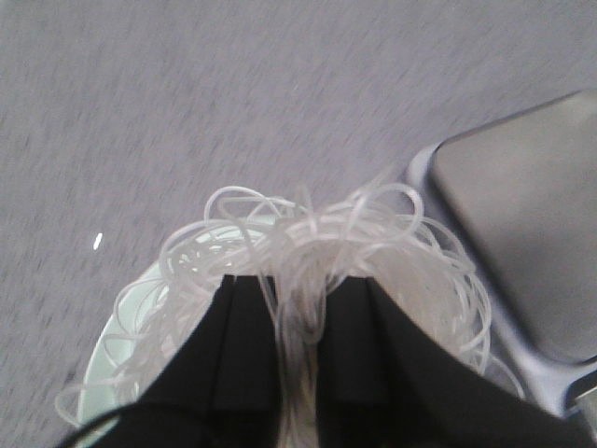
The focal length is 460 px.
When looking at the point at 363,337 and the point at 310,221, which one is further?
the point at 310,221

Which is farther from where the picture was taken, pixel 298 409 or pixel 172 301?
pixel 172 301

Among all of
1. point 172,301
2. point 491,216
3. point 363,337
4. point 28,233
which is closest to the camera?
point 363,337

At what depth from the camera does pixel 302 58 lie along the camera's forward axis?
14.85 inches

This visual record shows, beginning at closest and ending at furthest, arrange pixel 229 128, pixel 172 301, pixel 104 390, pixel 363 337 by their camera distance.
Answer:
pixel 363 337
pixel 172 301
pixel 104 390
pixel 229 128

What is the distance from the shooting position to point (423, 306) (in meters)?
0.142

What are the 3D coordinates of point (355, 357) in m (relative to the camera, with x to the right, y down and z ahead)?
(0.011, 0.029, 0.087)

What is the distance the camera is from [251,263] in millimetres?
133

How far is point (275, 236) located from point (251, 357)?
5.7 cm

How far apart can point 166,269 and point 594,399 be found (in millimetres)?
228

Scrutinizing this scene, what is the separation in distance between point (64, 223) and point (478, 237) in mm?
256

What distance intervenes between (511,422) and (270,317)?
1.97 inches

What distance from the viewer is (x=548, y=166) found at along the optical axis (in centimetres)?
27.4

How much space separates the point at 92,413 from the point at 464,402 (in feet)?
0.708

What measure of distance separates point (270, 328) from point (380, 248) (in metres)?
0.055

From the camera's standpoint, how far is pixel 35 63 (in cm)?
37.7

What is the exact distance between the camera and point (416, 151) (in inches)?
12.83

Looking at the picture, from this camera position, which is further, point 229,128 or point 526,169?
point 229,128

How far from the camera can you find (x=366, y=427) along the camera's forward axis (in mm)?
78

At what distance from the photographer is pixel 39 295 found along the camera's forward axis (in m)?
0.276

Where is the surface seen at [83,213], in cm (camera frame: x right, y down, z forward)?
(-14.3, 0.7, 30.5)

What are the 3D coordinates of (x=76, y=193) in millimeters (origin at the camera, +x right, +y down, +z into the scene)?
(-152, -7, 313)

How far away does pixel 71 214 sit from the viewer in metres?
0.304
